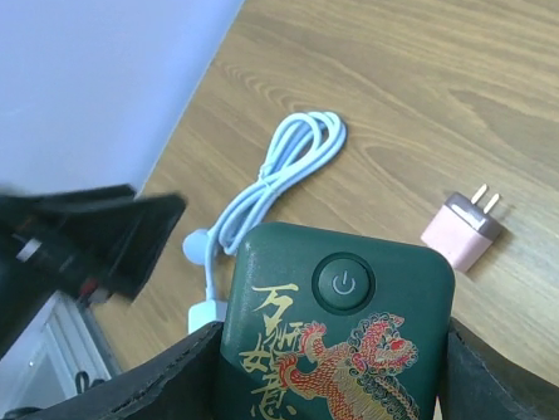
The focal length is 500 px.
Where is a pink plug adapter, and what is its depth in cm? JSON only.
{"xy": [462, 230], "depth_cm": 35.2}
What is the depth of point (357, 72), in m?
0.482
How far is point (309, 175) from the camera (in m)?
0.491
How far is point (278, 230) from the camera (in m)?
0.126
